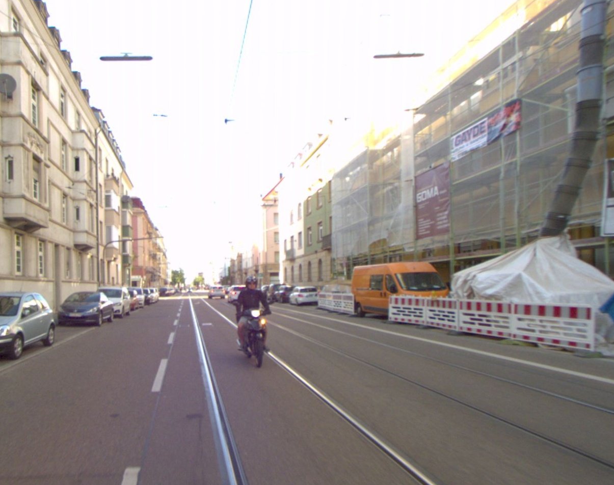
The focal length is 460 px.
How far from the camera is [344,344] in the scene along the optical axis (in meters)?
12.6

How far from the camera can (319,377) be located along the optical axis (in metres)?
8.35

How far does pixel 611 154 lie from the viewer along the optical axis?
50.9 feet

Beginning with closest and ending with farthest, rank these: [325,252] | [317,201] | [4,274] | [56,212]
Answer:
1. [4,274]
2. [56,212]
3. [325,252]
4. [317,201]

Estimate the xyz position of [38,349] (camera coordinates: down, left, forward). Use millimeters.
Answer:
(2872, 7293, 11127)

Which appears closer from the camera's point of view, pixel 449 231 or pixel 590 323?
pixel 590 323

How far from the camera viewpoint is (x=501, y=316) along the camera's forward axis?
13520mm

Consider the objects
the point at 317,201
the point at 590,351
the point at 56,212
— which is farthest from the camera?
the point at 317,201

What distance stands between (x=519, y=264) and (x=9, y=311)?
13.9m

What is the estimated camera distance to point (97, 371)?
8447 mm

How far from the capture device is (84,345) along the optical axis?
12.2 metres

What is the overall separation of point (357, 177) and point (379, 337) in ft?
60.6

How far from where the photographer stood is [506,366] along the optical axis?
9.94 m

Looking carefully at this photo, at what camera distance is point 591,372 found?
9688 millimetres

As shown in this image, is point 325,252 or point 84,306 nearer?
point 84,306

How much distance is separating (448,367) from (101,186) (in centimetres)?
3624

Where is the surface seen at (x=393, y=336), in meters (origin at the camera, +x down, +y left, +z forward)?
(2.87, -2.39, 14.85)

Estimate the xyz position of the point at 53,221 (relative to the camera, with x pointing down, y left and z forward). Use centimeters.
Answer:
(-127, 1367, 2281)

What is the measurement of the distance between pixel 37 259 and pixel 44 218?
236cm

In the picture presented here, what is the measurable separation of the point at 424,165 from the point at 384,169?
5.09 metres

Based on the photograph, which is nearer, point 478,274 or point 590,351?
point 590,351

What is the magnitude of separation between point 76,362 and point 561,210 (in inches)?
504

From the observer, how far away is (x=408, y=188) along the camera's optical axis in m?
25.9
